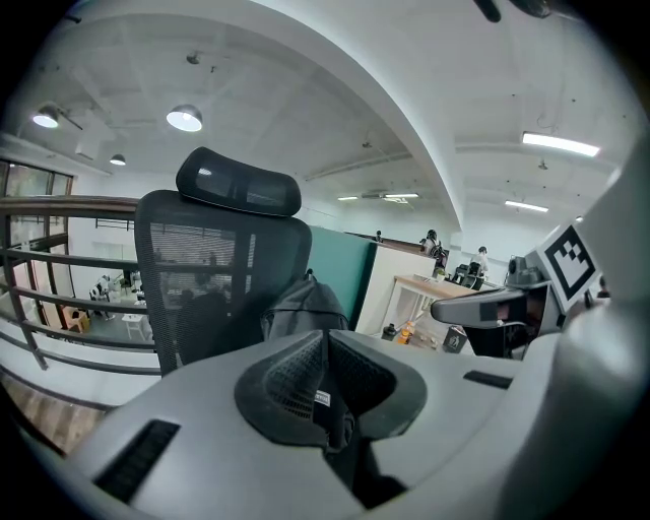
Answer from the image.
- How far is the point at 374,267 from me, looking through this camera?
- 969 millimetres
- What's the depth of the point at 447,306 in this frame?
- 131 millimetres
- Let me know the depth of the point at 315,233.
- 653 millimetres
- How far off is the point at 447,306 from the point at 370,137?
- 4128 millimetres
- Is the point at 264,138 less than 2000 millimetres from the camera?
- no
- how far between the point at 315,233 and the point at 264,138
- 4446 millimetres
